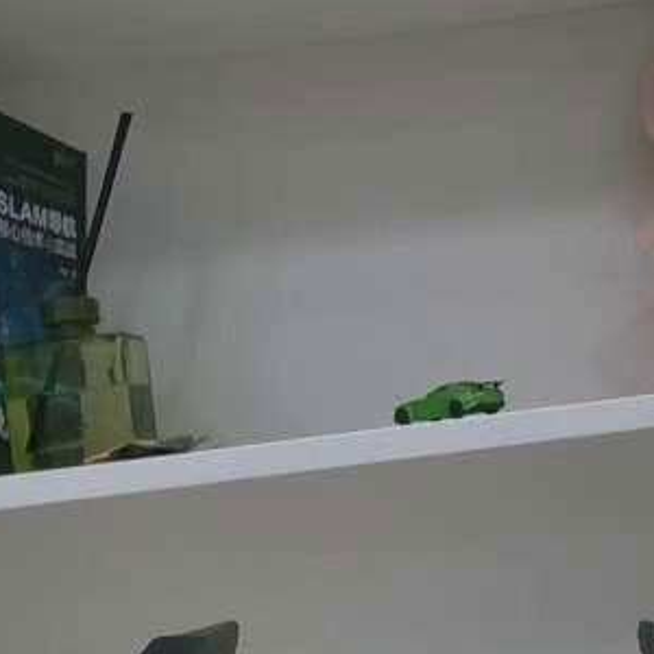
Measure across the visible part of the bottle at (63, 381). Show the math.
Actual size ≈ 9.8 cm
Edges: (4, 390), (149, 369)
Size in the image = sqrt((149 - 4)^2 + (390 - 369)^2) = 147 px
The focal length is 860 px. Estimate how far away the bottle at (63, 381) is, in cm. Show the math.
Distance from the camera = focal length * actual size / size in the image = 860 * 9.8 / 147 = 57.3 cm
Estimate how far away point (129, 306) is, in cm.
71.1
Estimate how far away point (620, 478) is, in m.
0.709
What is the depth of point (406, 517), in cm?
71.1
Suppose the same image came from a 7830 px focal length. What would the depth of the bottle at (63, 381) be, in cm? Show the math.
Distance from the camera = focal length * actual size / size in the image = 7830 * 9.8 / 147 = 522.0 cm
